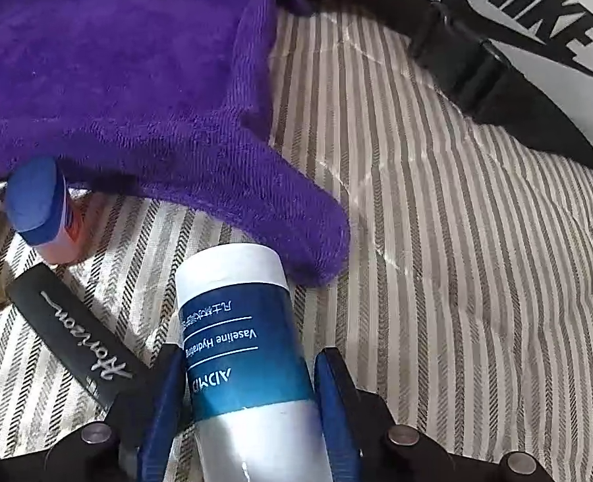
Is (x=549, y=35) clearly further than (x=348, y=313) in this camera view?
Yes

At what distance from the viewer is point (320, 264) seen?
14.5cm

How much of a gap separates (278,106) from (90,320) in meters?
0.142

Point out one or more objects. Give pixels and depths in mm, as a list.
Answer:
- blue-and-white bottle (242, 372): 96 mm

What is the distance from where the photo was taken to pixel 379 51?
0.251m

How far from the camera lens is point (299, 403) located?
94 millimetres

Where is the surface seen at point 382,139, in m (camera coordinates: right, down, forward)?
(0.045, -0.052, 0.202)

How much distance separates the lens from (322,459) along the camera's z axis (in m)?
0.091

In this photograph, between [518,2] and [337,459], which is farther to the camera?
[518,2]

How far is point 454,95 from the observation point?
0.745 feet

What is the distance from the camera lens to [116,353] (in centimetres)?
11.8

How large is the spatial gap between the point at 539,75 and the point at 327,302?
213mm

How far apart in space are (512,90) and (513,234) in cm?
8.8

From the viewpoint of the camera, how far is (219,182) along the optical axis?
14.6cm

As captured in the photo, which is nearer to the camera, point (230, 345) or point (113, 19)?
point (230, 345)

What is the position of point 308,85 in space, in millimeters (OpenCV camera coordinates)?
(8, -88, 218)

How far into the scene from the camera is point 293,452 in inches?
3.43

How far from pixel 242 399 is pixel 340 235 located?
71 mm
